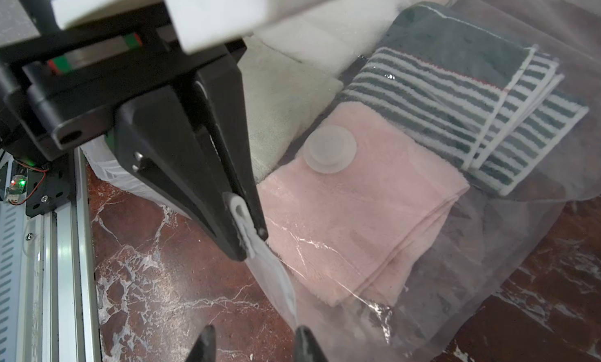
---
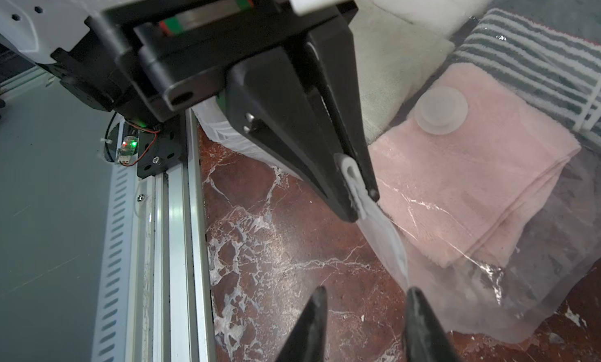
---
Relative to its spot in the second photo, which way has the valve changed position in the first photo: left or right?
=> left
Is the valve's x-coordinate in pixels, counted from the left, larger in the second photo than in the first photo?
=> yes
